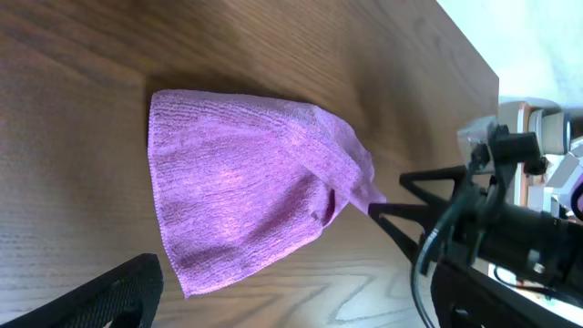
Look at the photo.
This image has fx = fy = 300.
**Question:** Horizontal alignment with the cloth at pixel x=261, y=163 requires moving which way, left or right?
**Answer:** left

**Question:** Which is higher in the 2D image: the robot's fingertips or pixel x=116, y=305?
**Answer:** the robot's fingertips

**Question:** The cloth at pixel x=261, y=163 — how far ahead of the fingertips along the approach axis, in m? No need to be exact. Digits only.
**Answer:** 0.19

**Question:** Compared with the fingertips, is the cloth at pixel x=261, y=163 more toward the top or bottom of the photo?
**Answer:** top

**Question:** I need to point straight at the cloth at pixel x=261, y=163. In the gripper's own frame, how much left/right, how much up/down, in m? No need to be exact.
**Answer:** 0.03 left, 0.06 down

